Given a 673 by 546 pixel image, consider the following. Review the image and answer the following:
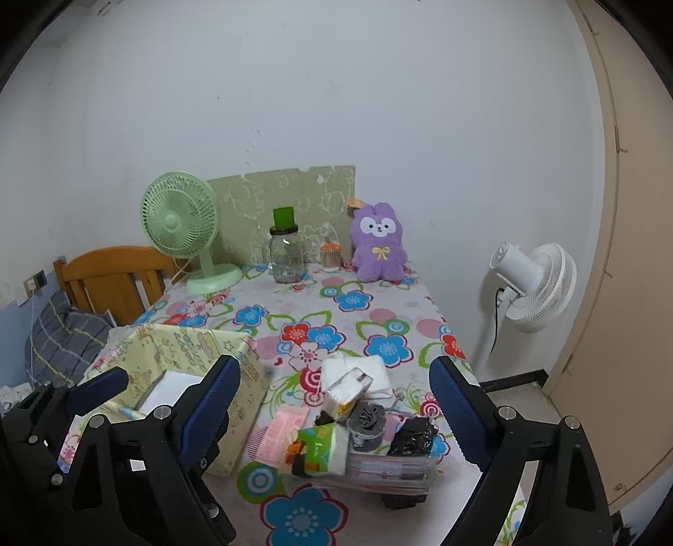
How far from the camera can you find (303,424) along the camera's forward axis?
293 millimetres

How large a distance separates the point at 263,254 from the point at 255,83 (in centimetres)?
52.6

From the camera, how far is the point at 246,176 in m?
0.663

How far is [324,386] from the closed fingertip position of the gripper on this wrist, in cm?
23.3

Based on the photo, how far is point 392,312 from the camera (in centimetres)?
51.2

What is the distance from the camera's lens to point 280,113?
57.8 cm

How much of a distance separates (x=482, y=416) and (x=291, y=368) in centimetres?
35.7

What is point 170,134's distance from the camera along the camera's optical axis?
580 mm

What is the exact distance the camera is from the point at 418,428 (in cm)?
24.6

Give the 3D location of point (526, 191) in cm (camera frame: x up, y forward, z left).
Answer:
(32.2, 64.3, -64.0)

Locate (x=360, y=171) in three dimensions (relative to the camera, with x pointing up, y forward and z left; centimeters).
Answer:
(31.8, 65.8, -7.1)

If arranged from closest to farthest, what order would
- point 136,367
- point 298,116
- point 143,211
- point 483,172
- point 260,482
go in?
1. point 260,482
2. point 136,367
3. point 143,211
4. point 298,116
5. point 483,172

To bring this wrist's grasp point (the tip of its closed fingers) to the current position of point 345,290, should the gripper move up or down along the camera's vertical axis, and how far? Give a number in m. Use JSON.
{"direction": "up", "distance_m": 0.030}

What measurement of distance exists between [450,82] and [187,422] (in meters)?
0.855

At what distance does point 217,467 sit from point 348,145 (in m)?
0.727

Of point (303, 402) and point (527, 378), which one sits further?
point (527, 378)

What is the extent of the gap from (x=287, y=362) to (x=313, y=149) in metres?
0.546

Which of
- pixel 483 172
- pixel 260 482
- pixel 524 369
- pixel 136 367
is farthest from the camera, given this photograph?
pixel 524 369

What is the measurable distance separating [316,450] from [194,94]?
35.03 inches

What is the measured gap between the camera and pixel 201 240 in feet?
1.779

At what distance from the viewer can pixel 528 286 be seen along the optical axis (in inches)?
23.23

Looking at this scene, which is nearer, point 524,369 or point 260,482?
point 260,482

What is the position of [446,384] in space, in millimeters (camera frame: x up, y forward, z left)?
(-38, 91, -44)

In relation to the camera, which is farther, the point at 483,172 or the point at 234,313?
the point at 483,172

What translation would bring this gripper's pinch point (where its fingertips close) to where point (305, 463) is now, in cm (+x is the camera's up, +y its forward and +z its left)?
(-13.8, 8.5, 3.0)

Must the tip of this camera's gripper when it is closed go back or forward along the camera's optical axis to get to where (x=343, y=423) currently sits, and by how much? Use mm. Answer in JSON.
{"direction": "forward", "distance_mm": 118}

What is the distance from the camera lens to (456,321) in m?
0.876
